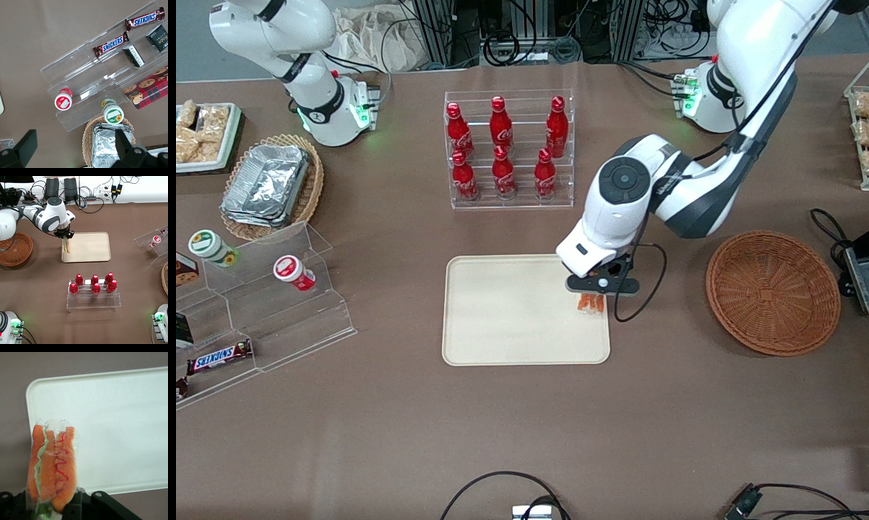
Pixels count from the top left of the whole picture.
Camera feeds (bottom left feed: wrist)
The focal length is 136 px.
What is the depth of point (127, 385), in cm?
28.7
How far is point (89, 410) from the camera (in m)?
0.292
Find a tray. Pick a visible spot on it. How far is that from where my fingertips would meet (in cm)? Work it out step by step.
Where the fingertips would meet: at (54, 481), depth: about 16.3 cm
Tray: at (120, 422), depth: about 29.7 cm
Forward = object depth - fingertip depth = 29.7 - 16.3 = 13.4 cm
Right of the fingertips: about 13.3 cm
Down from the fingertips: about -8.7 cm
Straight-line distance = sqrt(forward^2 + right^2 + down^2) = sqrt(13.4^2 + 13.3^2 + (-8.7)^2) = 20.8 cm
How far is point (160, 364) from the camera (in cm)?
28.4
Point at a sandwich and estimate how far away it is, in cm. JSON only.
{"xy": [53, 469], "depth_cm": 11.5}
